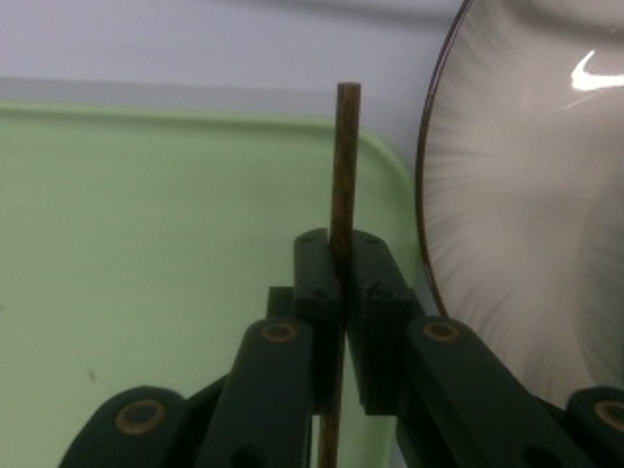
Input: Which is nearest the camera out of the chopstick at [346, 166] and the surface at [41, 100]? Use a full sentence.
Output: From the camera's viewpoint, the closer of the chopstick at [346, 166] and the surface at [41, 100] is the chopstick at [346, 166].
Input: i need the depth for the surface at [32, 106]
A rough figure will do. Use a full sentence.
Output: The estimated depth of the surface at [32, 106] from the camera is 16 cm.
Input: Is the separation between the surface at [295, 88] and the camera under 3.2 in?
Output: no
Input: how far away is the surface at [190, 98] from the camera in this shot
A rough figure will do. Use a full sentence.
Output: Measured from the camera, the surface at [190, 98] is 15 cm away.
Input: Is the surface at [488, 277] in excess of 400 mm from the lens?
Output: no
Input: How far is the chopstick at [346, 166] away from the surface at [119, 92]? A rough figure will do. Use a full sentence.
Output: In the real scene, the chopstick at [346, 166] and the surface at [119, 92] are separated by 10 cm, point to point.
